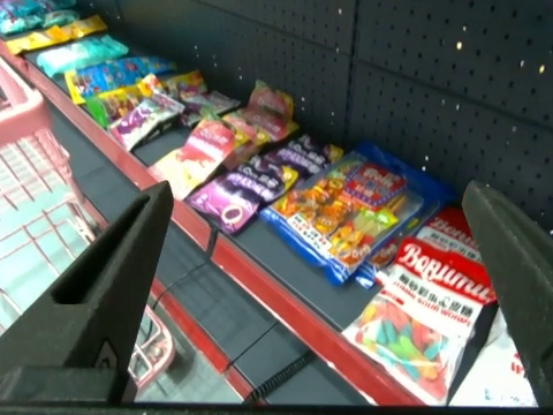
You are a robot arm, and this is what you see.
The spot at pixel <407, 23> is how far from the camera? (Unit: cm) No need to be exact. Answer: approx. 48 centimetres
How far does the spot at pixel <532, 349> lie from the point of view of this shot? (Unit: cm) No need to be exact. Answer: approx. 9 centimetres
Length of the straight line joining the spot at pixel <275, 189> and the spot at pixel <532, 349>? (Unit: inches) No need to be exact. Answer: approx. 20 inches
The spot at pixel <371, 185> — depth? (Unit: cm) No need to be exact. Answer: approx. 55 centimetres
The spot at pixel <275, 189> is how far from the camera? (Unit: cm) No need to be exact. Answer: approx. 59 centimetres
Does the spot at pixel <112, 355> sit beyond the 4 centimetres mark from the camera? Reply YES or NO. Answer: YES
